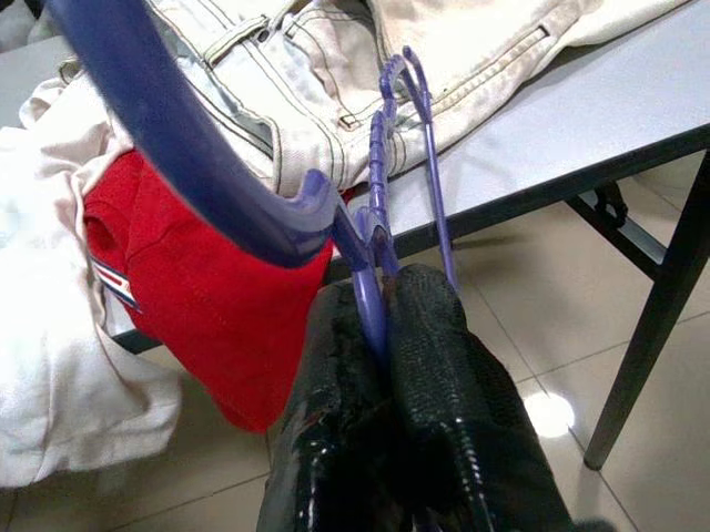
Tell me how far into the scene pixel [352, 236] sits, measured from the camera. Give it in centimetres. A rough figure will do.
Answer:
7
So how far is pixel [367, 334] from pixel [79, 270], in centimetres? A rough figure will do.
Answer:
19
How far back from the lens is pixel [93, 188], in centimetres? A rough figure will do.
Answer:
25
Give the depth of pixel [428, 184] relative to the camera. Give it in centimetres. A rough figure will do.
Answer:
22
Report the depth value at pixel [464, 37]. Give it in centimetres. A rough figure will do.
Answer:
26
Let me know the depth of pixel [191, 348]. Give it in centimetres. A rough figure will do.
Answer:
20
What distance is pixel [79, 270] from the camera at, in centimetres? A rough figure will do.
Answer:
21
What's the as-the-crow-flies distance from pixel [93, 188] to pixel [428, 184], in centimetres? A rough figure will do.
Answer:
19
